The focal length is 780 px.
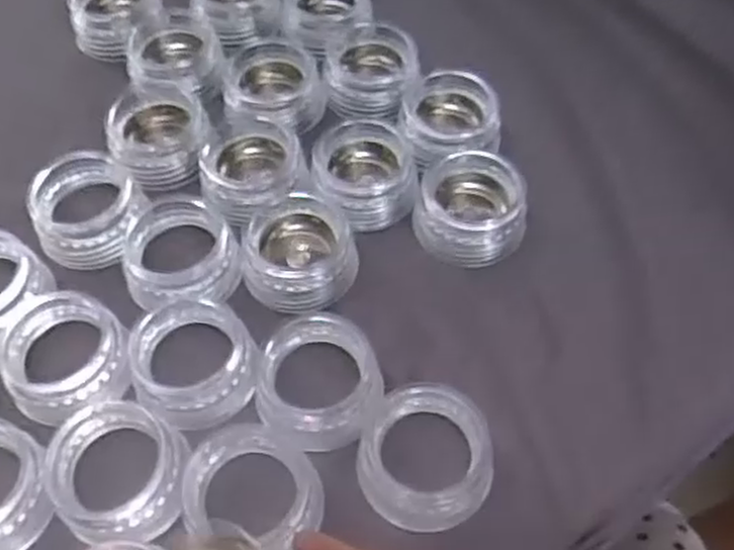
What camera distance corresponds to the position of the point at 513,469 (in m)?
0.384

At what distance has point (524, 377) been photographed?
41.0 cm

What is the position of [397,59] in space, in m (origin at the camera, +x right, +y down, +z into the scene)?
(0.020, -0.141, 0.511)

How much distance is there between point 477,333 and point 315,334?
88 millimetres

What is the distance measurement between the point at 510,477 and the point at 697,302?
14.8cm

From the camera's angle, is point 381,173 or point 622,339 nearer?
point 622,339

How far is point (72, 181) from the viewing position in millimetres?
459

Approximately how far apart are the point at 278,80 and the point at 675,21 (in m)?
0.280

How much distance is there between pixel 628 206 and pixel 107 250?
0.304 meters

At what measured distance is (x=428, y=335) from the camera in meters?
0.426

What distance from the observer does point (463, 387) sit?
0.409 m

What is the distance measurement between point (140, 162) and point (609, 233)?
0.281m

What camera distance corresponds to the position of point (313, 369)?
1.353 feet

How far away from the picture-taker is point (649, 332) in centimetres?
42.4

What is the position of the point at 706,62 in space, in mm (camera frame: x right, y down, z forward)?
(226, -142, 522)

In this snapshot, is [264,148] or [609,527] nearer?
[609,527]

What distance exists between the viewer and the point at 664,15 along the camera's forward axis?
0.552 metres

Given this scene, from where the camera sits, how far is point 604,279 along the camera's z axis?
439mm

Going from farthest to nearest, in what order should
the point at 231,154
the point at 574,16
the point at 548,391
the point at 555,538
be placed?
1. the point at 574,16
2. the point at 231,154
3. the point at 548,391
4. the point at 555,538

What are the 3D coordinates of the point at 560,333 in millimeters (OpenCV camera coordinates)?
(105, 31, 424)

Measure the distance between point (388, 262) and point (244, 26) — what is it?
0.698 ft

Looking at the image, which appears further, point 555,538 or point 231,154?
point 231,154

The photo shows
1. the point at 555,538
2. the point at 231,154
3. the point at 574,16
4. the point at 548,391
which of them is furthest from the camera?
the point at 574,16
